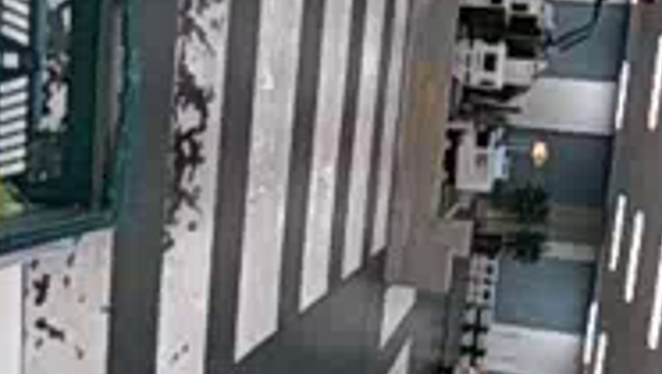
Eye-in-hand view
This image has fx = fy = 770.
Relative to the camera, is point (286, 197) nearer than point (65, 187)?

no

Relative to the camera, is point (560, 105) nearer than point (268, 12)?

no

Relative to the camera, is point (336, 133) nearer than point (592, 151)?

yes

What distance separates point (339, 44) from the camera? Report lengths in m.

approximately 4.42 m

